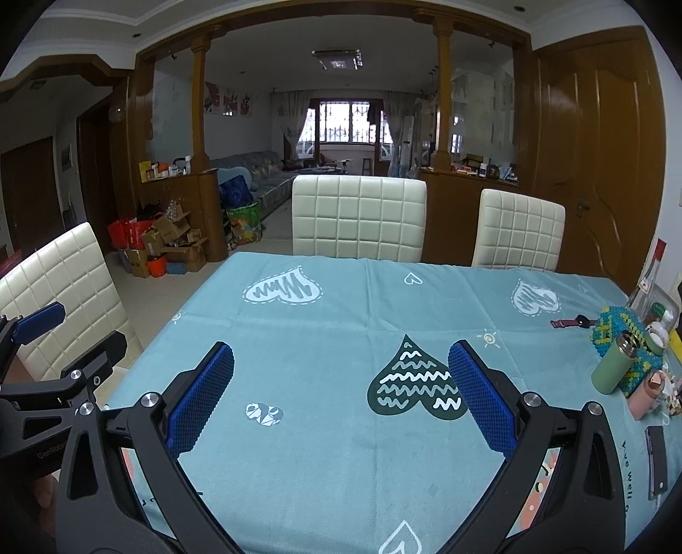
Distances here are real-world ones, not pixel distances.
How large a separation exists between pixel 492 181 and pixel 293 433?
2.140 m

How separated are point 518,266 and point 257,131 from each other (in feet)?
17.201

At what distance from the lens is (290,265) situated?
2.138ft

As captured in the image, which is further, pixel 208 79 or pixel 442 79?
pixel 208 79

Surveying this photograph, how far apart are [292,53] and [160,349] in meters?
4.126

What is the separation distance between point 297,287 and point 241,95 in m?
4.724

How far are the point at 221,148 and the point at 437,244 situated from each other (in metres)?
3.516

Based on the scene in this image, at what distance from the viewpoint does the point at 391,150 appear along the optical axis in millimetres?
5038

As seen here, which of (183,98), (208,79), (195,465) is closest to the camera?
(195,465)

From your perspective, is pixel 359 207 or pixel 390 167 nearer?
pixel 359 207

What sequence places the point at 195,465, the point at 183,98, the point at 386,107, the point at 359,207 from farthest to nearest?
the point at 386,107, the point at 183,98, the point at 359,207, the point at 195,465

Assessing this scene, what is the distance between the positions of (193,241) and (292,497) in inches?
92.63

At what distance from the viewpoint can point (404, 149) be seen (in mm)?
5006

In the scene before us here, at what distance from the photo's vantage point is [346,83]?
438.8cm

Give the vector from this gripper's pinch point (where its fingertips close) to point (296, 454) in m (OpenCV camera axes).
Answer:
(-0.052, 0.172, 0.118)

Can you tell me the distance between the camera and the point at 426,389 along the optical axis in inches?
13.09

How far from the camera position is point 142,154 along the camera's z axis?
1.877m

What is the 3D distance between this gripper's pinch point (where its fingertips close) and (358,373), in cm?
25.8

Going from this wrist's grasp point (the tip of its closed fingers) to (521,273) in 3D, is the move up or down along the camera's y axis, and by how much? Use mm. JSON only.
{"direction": "up", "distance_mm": 36}

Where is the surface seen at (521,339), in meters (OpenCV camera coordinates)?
(0.346, 0.126, 0.405)

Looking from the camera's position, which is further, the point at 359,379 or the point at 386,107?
the point at 386,107

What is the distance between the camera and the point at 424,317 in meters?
0.477

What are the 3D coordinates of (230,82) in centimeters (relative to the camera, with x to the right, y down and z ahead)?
(-179.5, -314.8, 319.4)

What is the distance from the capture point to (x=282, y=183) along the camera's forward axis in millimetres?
3893

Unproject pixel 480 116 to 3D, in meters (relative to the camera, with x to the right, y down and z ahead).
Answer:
(1.352, -1.517, 1.942)

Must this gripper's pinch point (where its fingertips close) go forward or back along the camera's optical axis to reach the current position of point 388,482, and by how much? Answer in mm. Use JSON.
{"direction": "forward", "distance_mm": 87}

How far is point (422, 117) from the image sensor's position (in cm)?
418.5
